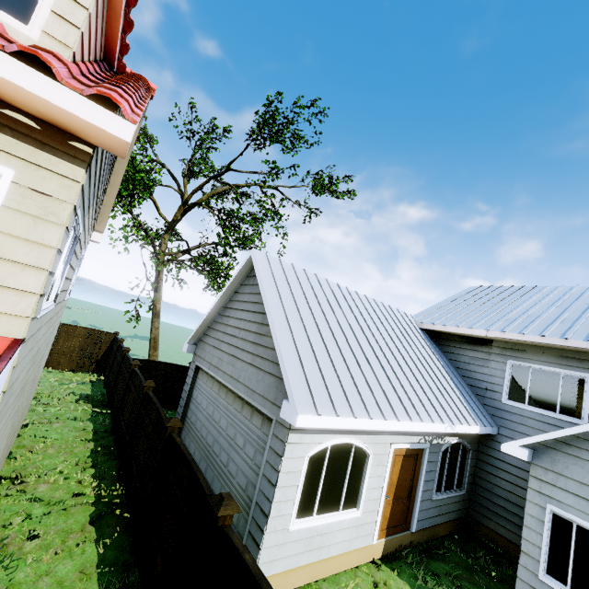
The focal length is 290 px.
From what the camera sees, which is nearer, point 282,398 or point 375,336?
point 282,398

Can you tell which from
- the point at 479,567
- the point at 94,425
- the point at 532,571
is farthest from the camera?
the point at 94,425

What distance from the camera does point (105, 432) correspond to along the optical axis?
9859 mm

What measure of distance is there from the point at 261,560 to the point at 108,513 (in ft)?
11.9

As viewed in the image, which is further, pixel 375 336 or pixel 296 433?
pixel 375 336

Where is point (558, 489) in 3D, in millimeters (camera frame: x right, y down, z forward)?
(5333, 3937, 5957)

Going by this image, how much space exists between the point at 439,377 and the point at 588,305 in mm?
6323

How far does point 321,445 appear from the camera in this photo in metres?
5.78

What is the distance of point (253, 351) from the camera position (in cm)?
713

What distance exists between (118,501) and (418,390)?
7.76 meters

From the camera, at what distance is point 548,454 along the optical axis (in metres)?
6.22

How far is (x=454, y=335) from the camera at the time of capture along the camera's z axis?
11352mm

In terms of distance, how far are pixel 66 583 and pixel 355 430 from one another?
542cm

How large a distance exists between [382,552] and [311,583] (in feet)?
7.10

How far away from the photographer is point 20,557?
4852 millimetres

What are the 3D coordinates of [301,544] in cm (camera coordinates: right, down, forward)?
(13, 471, 555)

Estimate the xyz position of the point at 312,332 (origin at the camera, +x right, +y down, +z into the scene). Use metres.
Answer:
(0.42, 0.89, 6.88)

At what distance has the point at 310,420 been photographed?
499cm

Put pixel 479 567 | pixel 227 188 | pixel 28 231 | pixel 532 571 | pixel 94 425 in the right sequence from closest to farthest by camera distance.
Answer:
pixel 28 231 < pixel 532 571 < pixel 479 567 < pixel 94 425 < pixel 227 188

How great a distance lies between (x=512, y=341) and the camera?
9758 mm

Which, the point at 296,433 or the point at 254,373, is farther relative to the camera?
the point at 254,373

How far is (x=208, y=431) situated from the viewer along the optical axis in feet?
26.5

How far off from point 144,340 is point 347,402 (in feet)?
123
